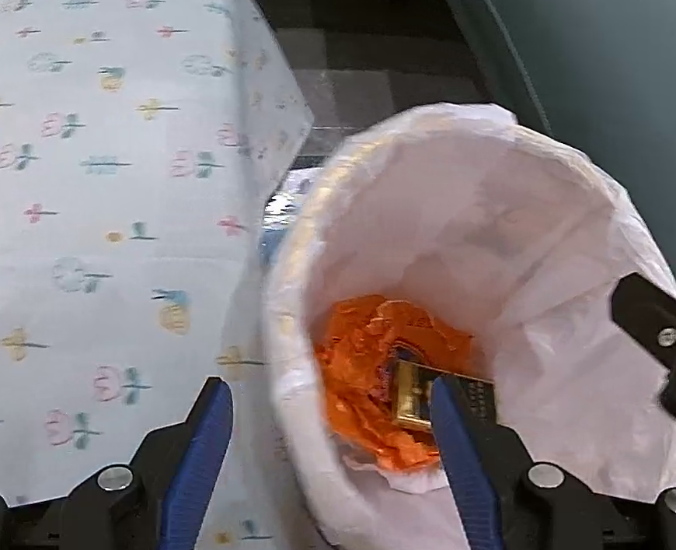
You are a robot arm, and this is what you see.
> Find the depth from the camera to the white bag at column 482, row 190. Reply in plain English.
29.1 centimetres from the camera.
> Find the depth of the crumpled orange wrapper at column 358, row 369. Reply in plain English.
37.1 centimetres from the camera.
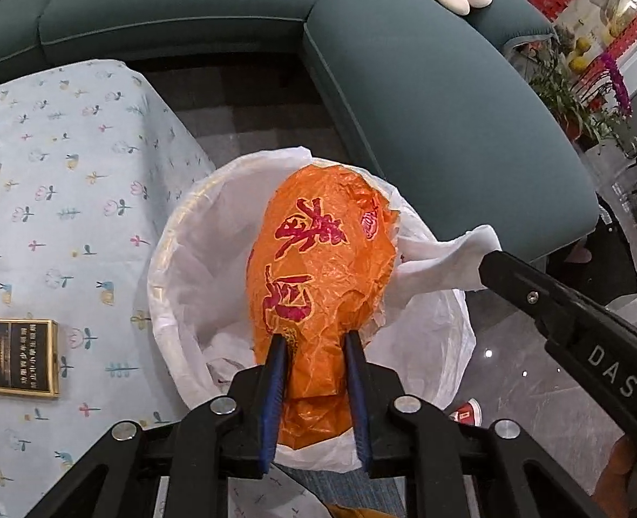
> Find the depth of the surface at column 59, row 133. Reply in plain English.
24.0 centimetres from the camera.
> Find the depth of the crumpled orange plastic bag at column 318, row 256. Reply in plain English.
13.2 centimetres from the camera.
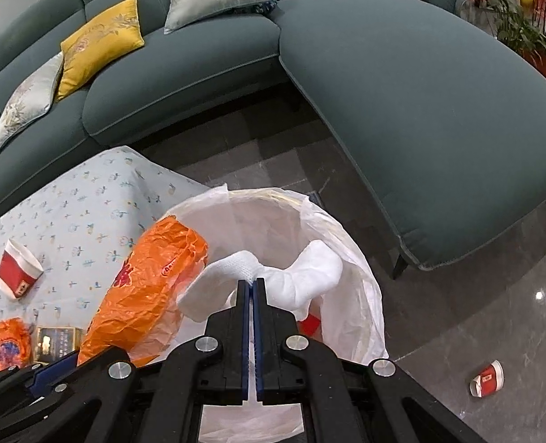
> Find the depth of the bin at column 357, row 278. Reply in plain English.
23.0 centimetres from the camera.
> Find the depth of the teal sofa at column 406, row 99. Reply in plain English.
43.4 centimetres from the camera.
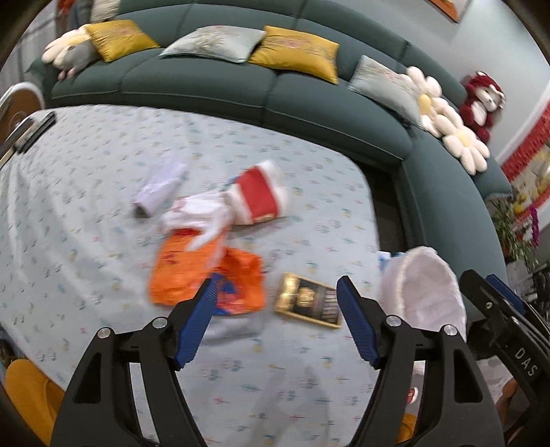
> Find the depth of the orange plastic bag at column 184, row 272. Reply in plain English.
20.1 centimetres from the camera.
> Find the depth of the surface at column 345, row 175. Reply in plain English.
43.1 centimetres from the camera.
